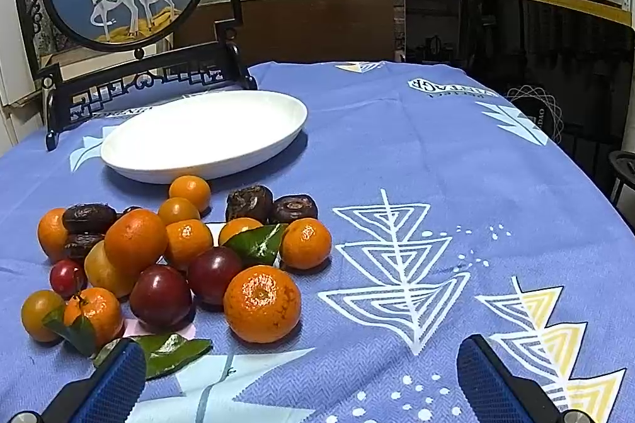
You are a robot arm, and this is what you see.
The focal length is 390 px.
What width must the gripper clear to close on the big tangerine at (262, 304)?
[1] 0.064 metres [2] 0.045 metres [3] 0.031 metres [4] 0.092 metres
2
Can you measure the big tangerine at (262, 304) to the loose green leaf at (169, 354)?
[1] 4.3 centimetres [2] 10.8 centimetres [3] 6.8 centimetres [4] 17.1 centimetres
3
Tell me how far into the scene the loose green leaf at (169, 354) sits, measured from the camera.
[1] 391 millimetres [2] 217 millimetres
2
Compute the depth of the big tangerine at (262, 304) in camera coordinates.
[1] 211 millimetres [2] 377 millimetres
1
